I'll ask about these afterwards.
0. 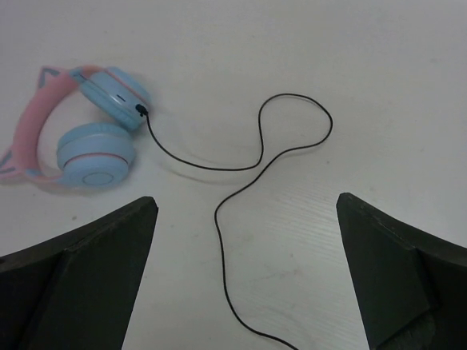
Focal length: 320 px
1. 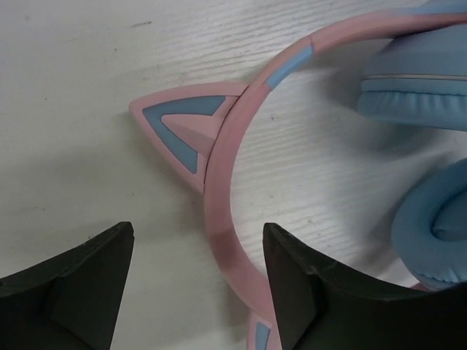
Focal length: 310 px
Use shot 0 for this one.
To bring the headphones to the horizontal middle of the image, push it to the right.
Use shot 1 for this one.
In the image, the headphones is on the right.
